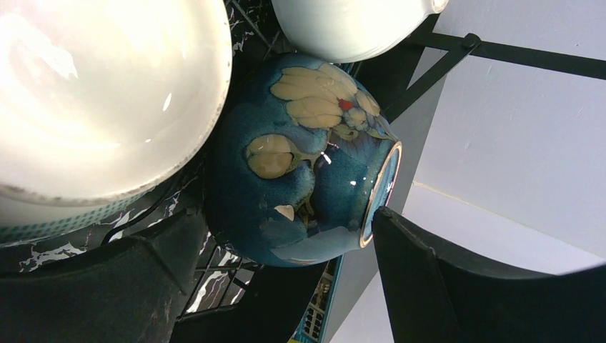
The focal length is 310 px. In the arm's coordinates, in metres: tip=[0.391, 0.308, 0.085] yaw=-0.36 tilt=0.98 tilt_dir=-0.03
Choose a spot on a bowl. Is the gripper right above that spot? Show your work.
Bowl: pixel (306, 153)
Where the gripper would land: (287, 211)
Error right in the image ~ -0.001 m
Error up in the image ~ 0.037 m
Image right, in the arm's axes = (cos(yaw), sin(yaw)) = (cos(-0.36), sin(-0.36)) = (0.936, -0.352)
Image up, in the arm's axes = (-sin(yaw), cos(yaw)) = (0.352, 0.936)
Move = error right * image right + error up * image up = -0.001 * (0.936, -0.352) + 0.037 * (0.352, 0.936) = (0.012, 0.035) m
Goal = tip + move = (0.391, 0.308) + (0.012, 0.035) = (0.403, 0.343) m
Distance to move = sqrt(0.012**2 + 0.035**2) = 0.037 m
Lined up (within 0.02 m)? 0.037 >= 0.02, so no
